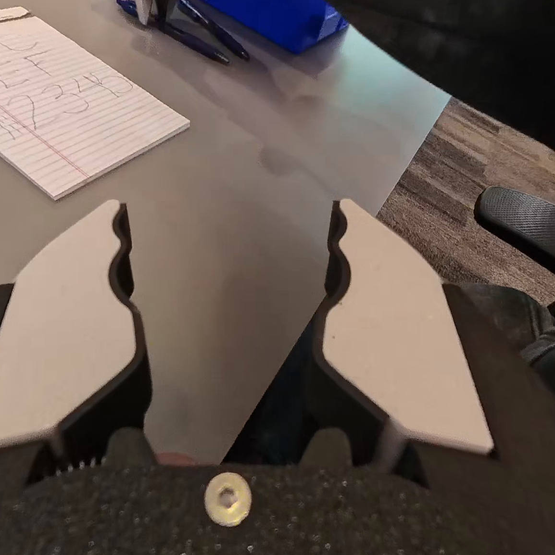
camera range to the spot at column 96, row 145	25 cm
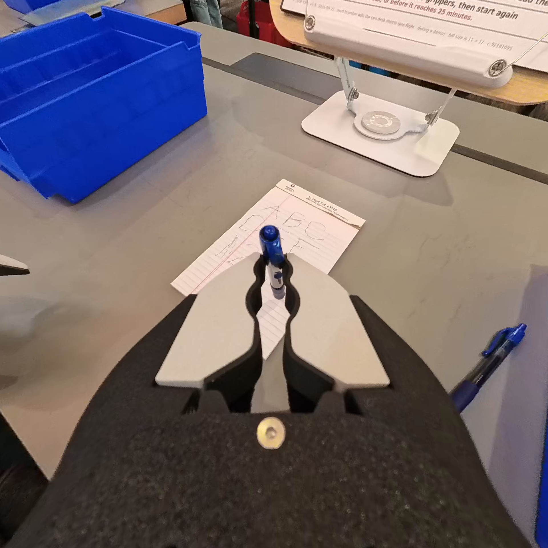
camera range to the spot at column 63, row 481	5 cm
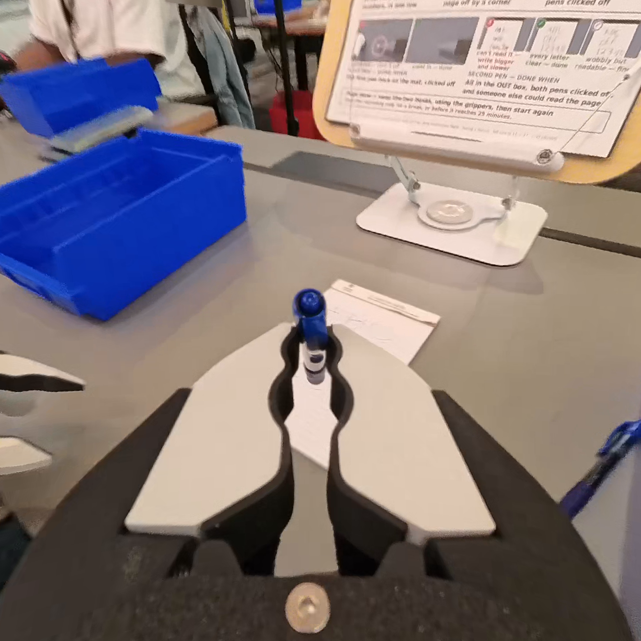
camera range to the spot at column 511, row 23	36 cm
